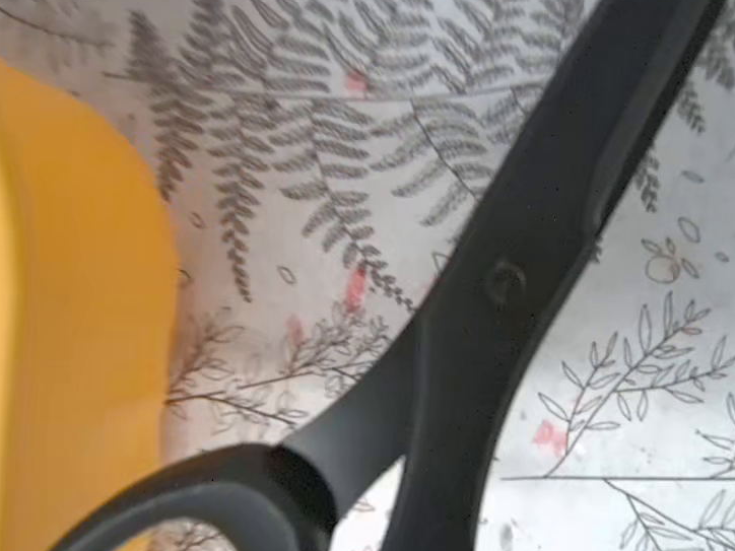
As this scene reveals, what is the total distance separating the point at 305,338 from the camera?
17.7 cm

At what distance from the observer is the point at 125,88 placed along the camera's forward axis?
7.27 inches

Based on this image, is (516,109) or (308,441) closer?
(308,441)

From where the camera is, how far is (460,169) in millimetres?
168

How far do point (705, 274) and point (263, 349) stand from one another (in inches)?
4.39

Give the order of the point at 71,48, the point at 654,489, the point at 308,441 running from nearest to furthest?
the point at 308,441 → the point at 654,489 → the point at 71,48

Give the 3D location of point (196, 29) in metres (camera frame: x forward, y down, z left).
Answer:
(0.181, -0.055, 0.040)

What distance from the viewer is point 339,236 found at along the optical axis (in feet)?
0.57

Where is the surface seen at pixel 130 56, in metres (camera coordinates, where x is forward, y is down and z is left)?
(0.184, -0.050, 0.056)

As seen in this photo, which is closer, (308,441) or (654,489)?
(308,441)

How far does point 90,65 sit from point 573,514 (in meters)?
0.16

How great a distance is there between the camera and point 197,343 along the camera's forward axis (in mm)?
182

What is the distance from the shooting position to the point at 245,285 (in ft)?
0.59

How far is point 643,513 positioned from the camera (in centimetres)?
16.0

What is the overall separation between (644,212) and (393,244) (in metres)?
0.06

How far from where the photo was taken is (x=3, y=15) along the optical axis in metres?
0.19

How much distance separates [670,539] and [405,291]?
89 millimetres
